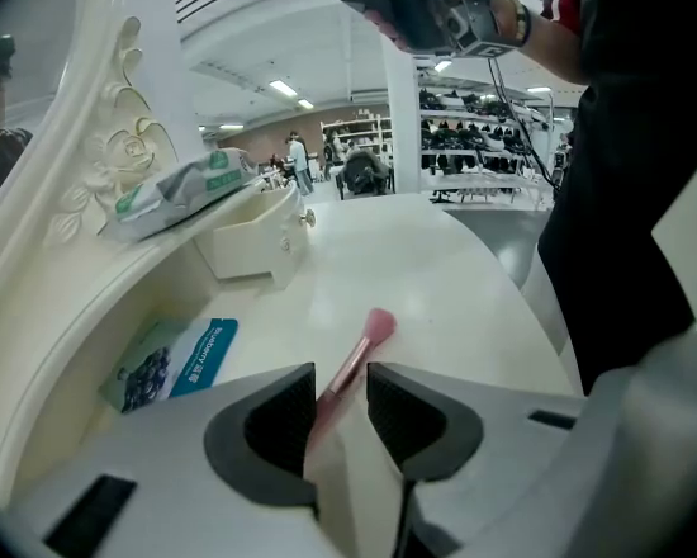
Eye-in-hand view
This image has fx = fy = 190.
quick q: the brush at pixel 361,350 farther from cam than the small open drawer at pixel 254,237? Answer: no
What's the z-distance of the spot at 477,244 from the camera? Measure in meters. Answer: around 0.215 m
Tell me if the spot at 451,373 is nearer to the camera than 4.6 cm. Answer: no
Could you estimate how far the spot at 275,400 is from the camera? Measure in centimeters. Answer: around 7.2 cm
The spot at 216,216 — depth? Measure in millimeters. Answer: around 154 mm
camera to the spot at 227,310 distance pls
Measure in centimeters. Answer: around 17.5 cm
